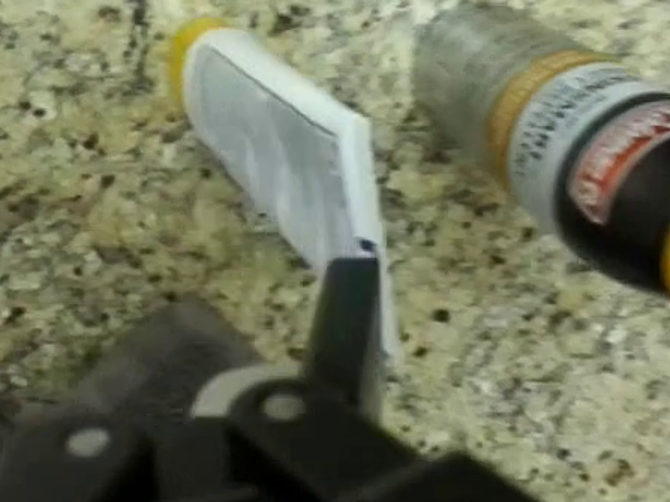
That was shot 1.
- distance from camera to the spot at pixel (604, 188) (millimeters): 262
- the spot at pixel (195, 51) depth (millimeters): 328
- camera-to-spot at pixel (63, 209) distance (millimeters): 378
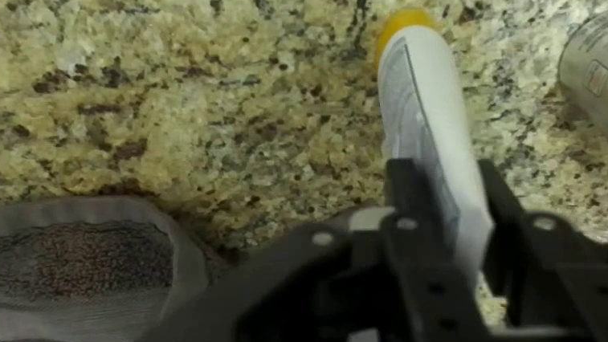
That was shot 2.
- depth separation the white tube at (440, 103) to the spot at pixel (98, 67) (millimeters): 90
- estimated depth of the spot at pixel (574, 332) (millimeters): 94
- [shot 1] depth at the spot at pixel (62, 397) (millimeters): 406
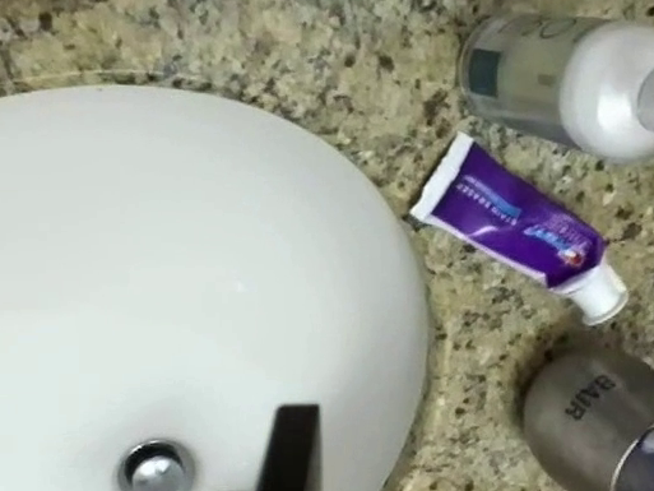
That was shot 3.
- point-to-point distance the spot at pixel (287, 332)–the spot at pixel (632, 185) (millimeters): 216
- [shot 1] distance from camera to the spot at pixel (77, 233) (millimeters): 382
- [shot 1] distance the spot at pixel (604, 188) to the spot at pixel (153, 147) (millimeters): 171
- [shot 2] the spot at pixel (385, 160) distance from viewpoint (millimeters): 279
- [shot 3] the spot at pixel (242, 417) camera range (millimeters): 516
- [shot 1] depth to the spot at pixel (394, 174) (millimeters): 403
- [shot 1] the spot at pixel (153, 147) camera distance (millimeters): 376
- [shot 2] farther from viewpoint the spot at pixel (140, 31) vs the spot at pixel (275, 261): spot at pixel (140, 31)
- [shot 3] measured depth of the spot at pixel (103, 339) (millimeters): 480
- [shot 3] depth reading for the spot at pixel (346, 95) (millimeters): 472
